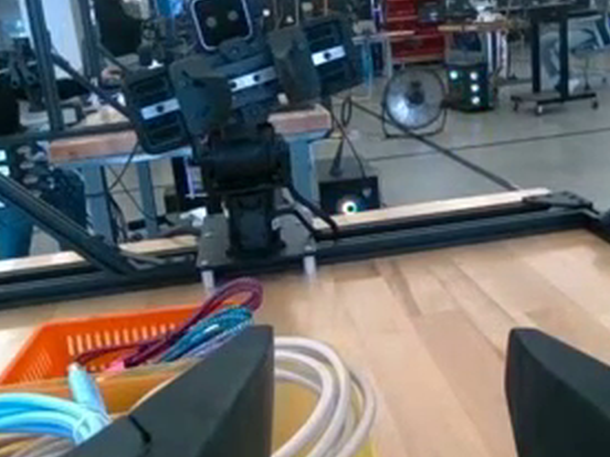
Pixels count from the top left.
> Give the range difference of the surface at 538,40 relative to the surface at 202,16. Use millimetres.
Just about 3976 millimetres.
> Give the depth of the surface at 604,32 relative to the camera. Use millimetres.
Looks like 4661 millimetres.
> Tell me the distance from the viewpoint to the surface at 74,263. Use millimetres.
The depth is 815 millimetres.
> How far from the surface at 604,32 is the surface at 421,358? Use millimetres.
Straight line: 4737 millimetres.
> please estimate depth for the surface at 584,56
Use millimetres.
4825 millimetres from the camera.
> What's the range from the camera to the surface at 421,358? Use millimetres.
The camera is 542 millimetres from the surface at 421,358.
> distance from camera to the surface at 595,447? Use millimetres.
Depth: 77 millimetres.
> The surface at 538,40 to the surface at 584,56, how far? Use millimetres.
Around 480 millimetres, point to point.
